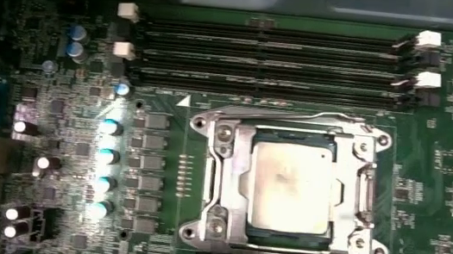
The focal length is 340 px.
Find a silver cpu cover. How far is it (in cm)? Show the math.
Position in the image: (303, 183)
Opposite edges: (205, 183), (373, 193)
Span in the image = √((373 - 205)² + (193 - 183)²) = 168 px
Physical span ≈ 8.3 cm
Distance from the camera = focal length × physical span / span in the image = 340 × 8.3 / 168 = 16.8 cm
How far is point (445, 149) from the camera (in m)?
0.174
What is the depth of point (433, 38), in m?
0.162
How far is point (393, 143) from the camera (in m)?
0.174
